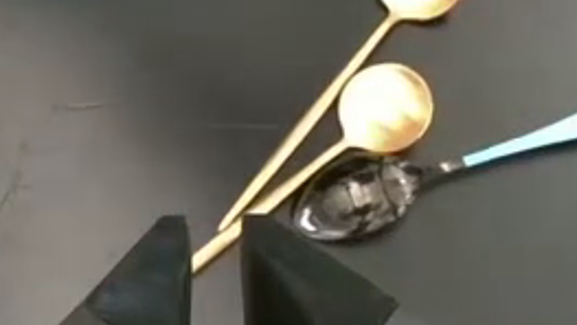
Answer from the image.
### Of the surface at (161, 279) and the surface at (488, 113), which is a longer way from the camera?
the surface at (488, 113)

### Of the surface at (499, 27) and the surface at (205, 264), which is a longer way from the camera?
the surface at (499, 27)

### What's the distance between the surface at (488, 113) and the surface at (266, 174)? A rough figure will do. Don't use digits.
one hundred two millimetres

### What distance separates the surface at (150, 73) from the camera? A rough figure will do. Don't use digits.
three hundred forty-two millimetres

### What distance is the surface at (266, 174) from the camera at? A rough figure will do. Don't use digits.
three hundred twenty-two millimetres

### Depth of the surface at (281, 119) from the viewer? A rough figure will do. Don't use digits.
three hundred thirty-four millimetres

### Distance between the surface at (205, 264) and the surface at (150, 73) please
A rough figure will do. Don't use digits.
one hundred millimetres

